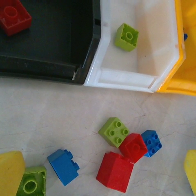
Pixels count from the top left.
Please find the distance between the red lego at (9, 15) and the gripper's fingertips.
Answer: 0.192 m.
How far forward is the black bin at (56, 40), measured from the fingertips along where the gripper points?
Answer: 0.168 m.
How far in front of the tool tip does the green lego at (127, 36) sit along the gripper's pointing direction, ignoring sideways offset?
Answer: 0.215 m.
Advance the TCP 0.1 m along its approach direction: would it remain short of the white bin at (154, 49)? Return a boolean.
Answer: True
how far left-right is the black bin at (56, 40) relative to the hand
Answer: 0.065 m to the left.
